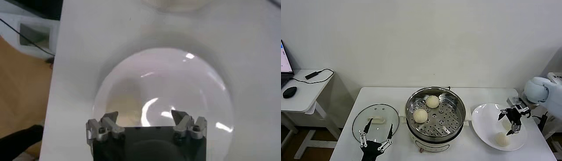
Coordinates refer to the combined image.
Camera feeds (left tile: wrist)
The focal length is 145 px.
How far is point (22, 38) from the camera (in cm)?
84.1
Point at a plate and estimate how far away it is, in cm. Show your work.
Location: (211, 74)
Endpoints: (110, 73), (232, 118)
Apparent size = sqrt((232 - 110)^2 + (118 - 73)^2) = 130 px
True size: about 29.7 cm
Depth = focal length * true size / apparent size = 145 * 29.7 / 130 = 33.1 cm
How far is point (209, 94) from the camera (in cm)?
33.4
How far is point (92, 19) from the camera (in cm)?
34.3
